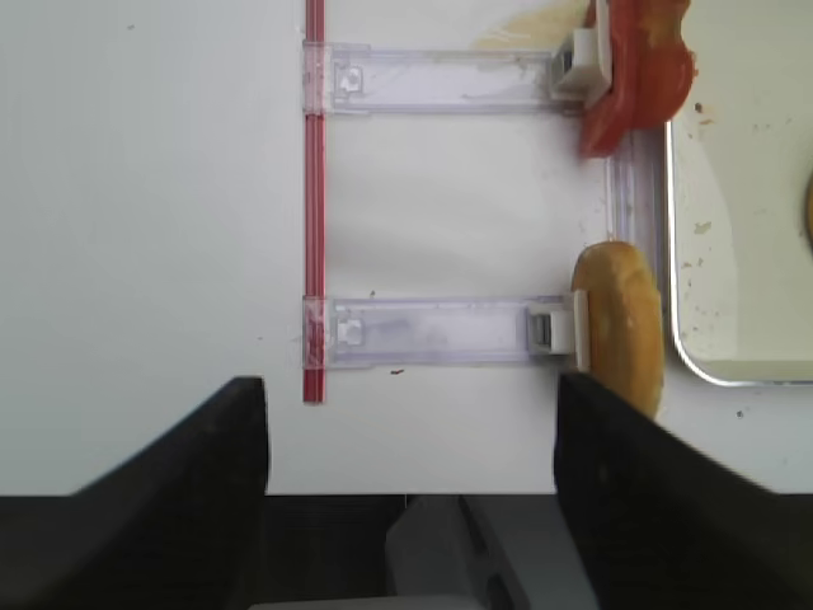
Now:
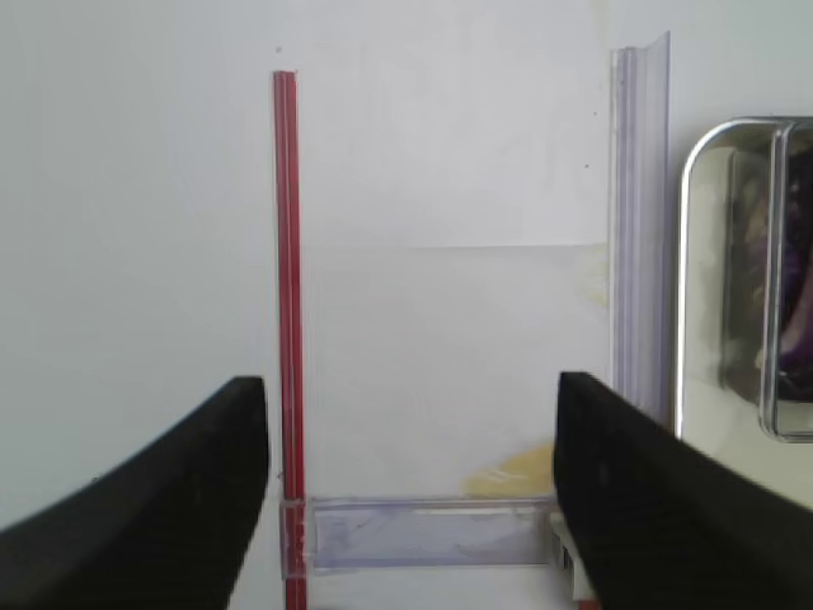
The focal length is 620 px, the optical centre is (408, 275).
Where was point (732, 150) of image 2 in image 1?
out of view
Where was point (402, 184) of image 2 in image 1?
out of view
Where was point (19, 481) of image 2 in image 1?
[59, 23]
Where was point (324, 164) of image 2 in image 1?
out of view
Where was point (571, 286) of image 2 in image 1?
out of view
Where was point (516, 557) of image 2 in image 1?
[520, 107]
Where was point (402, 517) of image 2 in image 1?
[413, 68]
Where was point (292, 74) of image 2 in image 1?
out of view
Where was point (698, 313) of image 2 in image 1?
out of view
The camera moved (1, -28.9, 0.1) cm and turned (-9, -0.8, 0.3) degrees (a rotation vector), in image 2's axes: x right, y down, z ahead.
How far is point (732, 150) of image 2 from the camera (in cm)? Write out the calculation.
Same point in image 1: out of view, so can't triangulate
Depth by eye ≈ 30.2 cm
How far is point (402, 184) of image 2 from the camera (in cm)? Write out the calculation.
Same point in image 1: out of view, so can't triangulate
Depth by eye ≈ 30.2 cm
